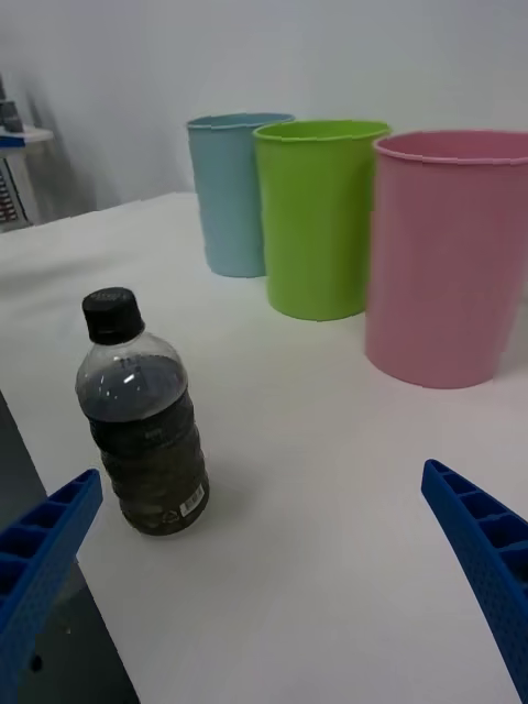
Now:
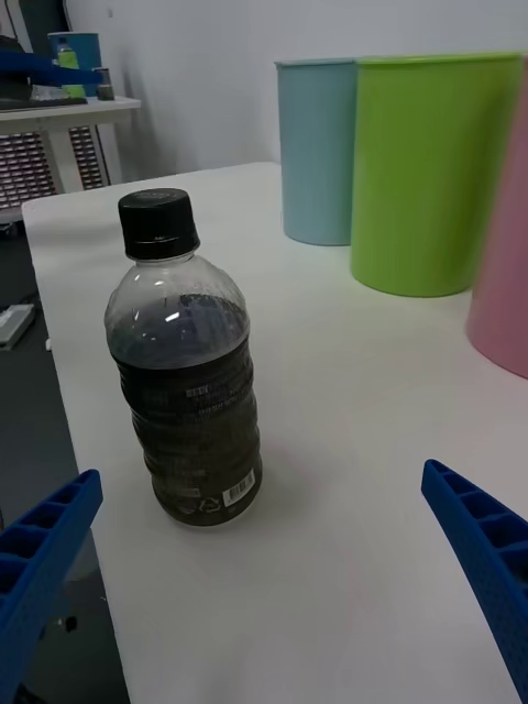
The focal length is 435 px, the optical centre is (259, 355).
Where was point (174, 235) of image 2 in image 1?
[126, 325]
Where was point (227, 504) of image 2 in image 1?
[184, 514]
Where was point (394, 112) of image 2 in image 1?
[287, 176]
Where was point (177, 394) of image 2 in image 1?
[138, 436]
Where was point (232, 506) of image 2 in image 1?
[188, 515]
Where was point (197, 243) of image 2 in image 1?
[143, 326]
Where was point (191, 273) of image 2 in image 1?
[141, 347]
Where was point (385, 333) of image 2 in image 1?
[299, 356]
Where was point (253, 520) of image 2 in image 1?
[205, 524]
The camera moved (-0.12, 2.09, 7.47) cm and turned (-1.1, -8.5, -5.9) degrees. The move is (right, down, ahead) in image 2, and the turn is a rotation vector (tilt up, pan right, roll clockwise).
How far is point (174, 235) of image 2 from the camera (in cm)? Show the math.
Same point in image 1: (126, 325)
Lens distortion: small
Corrected for the turn = (126, 325) rotated by (1.1, 8.5, 5.9) degrees = (198, 308)
Disparity in y = 308 − 235 = 73 px
Pixels from centre = 308 − 355 = -47 px
Depth = (focal length × move down − pixels from centre × move ahead) ÷ disparity = (435 × 2.09 − (-47) × 7.47) ÷ 73 = (909.15 − (-351.09)) ÷ 73 = 1260.24 ÷ 73 = 17.3 cm
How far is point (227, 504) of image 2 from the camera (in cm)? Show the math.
Same point in image 1: (184, 514)
Lens distortion: small
Corrected for the turn = (184, 514) rotated by (1.1, 8.5, 5.9) degrees = (234, 497)
Disparity in x = 234 − 227 = 7 px, too small to triangulate
Depth ≈ 24.4 cm
